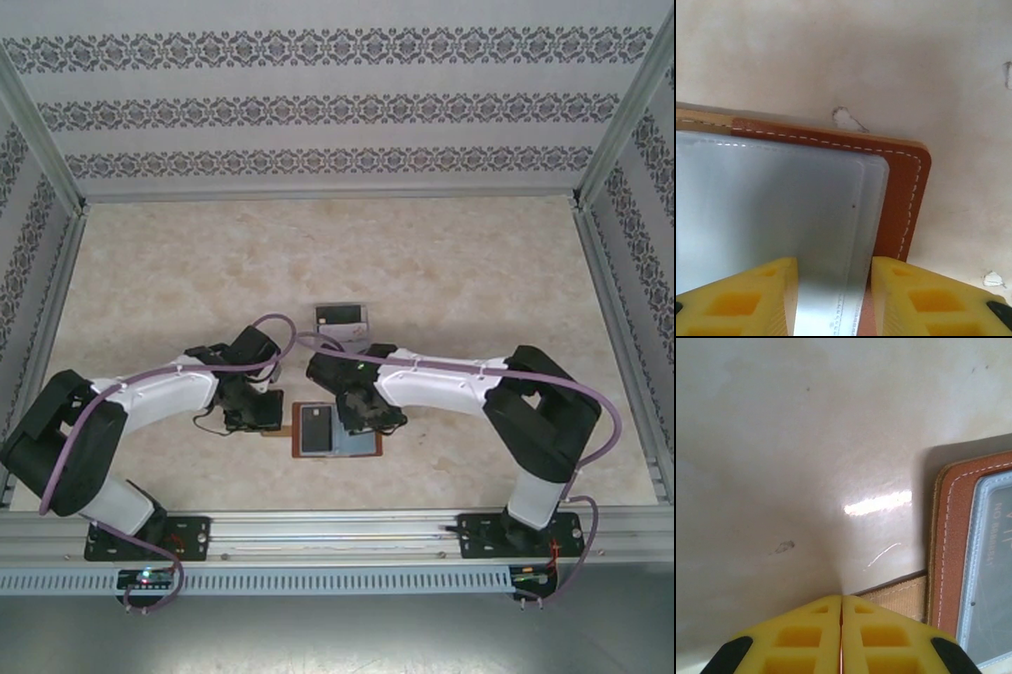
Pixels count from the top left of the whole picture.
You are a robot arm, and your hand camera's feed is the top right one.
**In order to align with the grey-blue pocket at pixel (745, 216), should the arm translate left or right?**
Left.

